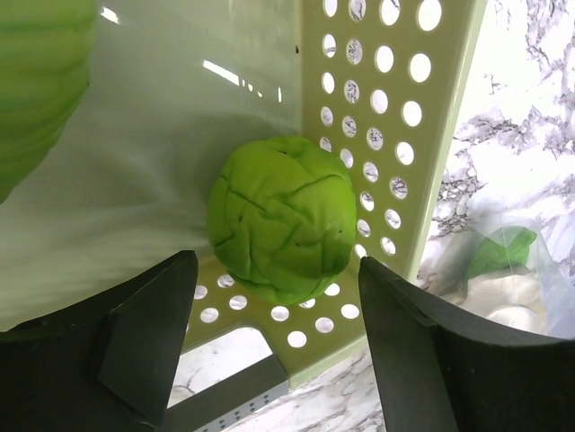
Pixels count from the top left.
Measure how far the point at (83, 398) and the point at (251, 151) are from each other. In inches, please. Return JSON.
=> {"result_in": 3.8}
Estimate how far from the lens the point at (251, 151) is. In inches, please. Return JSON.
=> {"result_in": 5.4}
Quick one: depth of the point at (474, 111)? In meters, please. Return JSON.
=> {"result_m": 0.253}
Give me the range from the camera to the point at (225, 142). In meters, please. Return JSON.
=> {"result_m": 0.166}
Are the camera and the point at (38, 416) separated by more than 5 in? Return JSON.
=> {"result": false}
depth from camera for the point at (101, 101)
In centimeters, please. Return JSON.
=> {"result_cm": 13.1}
